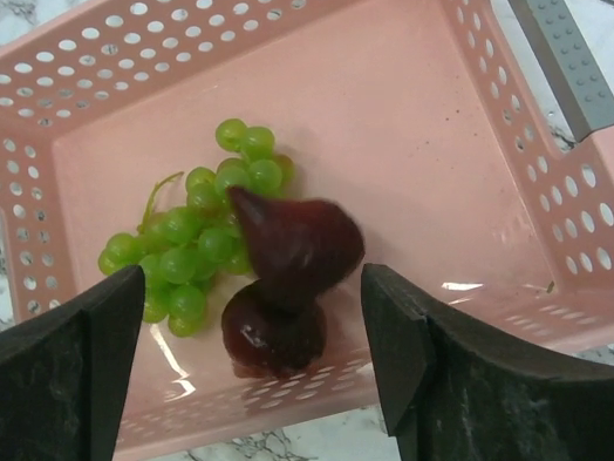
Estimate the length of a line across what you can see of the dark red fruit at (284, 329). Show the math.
Actual size ≈ 5.0 cm
Edge pixels: (223, 329), (325, 329)
Size in the image = 325 - 223 = 102 px
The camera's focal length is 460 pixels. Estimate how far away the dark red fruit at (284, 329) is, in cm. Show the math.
Distance from the camera = focal length * actual size / size in the image = 460 * 5.0 / 102 = 22.5 cm
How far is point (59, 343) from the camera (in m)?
0.087
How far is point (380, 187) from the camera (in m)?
0.253
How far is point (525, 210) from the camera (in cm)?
23.0
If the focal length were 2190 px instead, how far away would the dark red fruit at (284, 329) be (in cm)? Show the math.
Distance from the camera = focal length * actual size / size in the image = 2190 * 5.0 / 102 = 107.4 cm
